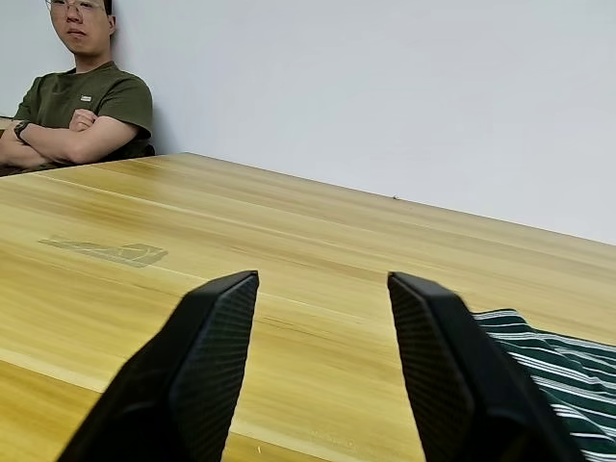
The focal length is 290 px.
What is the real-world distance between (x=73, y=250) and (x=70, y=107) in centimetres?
79.3

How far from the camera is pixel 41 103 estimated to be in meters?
0.861

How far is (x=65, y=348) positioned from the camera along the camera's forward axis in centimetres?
20.7

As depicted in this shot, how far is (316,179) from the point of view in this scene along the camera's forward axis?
0.853 m

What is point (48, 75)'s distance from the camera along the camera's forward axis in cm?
87.2

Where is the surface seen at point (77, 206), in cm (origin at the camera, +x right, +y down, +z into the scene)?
(-33.6, -6.3, 41.7)

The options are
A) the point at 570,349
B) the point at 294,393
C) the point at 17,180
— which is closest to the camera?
the point at 294,393

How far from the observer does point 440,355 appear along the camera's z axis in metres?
0.062

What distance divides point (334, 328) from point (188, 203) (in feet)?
1.185

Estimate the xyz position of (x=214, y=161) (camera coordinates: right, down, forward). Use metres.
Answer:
(-0.287, -0.260, 0.852)

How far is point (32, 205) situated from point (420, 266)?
0.560m

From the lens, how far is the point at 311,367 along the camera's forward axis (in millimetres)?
242

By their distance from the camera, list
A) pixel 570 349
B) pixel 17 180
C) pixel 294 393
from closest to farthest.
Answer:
pixel 294 393
pixel 570 349
pixel 17 180

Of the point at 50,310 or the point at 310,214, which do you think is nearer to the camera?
the point at 50,310

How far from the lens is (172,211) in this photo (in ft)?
1.534

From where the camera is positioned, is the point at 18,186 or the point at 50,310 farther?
the point at 18,186

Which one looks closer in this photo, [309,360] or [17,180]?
[309,360]

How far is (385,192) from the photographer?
830mm

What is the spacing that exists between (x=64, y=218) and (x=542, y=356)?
0.583 meters

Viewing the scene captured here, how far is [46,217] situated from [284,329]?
1.143 ft

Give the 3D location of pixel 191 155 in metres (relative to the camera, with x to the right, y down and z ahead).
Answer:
(-0.361, -0.282, 0.868)

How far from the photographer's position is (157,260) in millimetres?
334

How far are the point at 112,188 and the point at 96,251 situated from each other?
0.235 m
